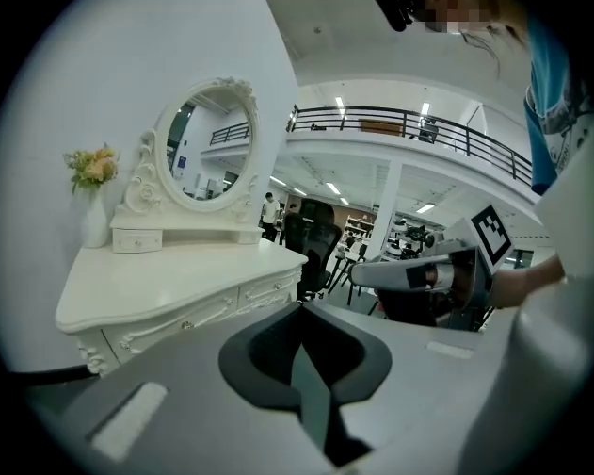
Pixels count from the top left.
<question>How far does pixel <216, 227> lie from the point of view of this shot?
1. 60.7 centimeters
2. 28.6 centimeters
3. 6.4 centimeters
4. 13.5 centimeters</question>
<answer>1. 60.7 centimeters</answer>
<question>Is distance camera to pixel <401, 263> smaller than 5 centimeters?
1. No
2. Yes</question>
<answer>1. No</answer>
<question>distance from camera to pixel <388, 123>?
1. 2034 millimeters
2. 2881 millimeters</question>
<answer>1. 2034 millimeters</answer>
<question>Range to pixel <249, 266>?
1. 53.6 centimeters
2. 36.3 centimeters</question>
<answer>1. 53.6 centimeters</answer>
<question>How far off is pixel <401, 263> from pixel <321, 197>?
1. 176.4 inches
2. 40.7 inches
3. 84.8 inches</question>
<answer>1. 176.4 inches</answer>
